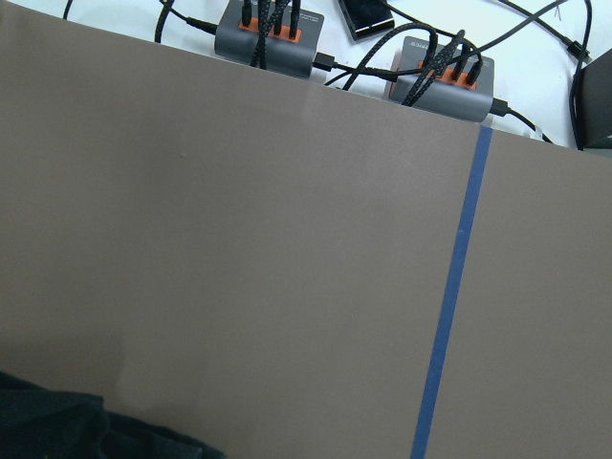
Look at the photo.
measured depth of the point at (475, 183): 33.6 centimetres
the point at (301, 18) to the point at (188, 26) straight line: 11.2 centimetres
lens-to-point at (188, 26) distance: 43.5 centimetres
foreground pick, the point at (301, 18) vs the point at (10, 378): the point at (10, 378)
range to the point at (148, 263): 31.1 centimetres
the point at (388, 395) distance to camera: 31.4 centimetres
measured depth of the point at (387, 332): 31.9 centimetres
